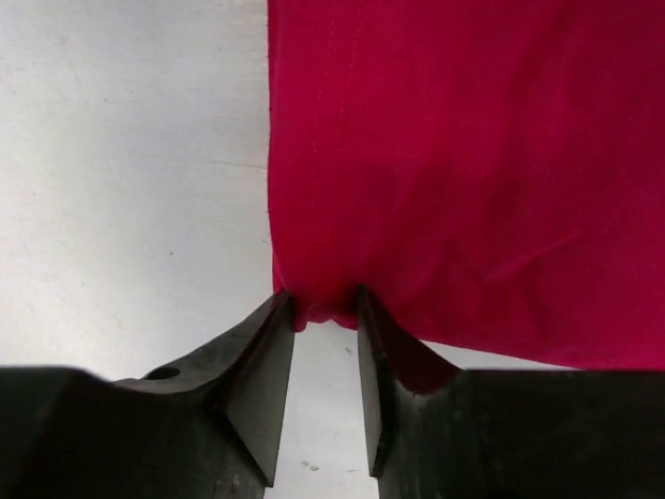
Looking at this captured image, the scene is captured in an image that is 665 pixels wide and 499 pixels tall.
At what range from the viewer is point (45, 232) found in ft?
0.59

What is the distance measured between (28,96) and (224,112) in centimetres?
7.7

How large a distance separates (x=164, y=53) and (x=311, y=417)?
15.5cm

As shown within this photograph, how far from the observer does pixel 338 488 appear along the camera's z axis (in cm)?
21.3

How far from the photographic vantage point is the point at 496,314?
132 millimetres

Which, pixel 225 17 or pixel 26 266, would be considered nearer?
pixel 225 17

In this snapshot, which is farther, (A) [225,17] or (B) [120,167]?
(B) [120,167]

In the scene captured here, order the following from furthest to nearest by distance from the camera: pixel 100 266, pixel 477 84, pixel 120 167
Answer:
1. pixel 100 266
2. pixel 120 167
3. pixel 477 84

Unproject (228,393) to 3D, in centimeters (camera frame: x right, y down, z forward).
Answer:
(-1.6, 2.2, 6.5)

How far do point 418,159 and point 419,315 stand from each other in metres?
0.05

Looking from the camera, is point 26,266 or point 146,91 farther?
point 26,266

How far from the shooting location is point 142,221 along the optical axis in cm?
16.2

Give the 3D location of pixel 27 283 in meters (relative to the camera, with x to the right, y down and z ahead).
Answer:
(-0.145, 0.016, 0.201)

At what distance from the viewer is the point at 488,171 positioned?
0.377 feet

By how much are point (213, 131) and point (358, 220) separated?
0.178 ft

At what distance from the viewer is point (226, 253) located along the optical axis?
0.517 feet

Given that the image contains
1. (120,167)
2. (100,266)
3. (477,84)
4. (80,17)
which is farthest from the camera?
(100,266)

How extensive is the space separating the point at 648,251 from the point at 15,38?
0.671 ft

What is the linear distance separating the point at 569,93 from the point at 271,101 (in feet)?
0.26

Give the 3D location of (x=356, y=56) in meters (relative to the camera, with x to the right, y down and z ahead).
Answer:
(0.006, -0.051, 0.110)

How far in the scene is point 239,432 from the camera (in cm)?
7.1

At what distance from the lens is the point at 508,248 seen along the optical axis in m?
0.12

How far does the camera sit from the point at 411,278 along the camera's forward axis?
13.6 centimetres
